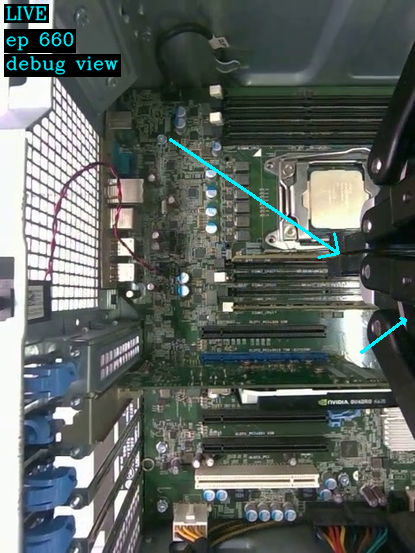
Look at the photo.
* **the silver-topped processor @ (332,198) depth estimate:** 25.0 centimeters
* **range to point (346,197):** 25.0 centimeters
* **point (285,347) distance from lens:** 25.2 centimeters
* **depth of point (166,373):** 20.3 centimeters
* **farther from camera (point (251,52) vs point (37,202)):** point (251,52)
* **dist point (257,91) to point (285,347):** 19.6 centimeters
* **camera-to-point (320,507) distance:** 23.6 centimeters
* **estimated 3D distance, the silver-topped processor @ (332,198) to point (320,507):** 21.9 centimeters
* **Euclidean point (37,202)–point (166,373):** 11.8 centimeters
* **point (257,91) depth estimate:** 26.2 centimeters
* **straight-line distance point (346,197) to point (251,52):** 12.1 centimeters
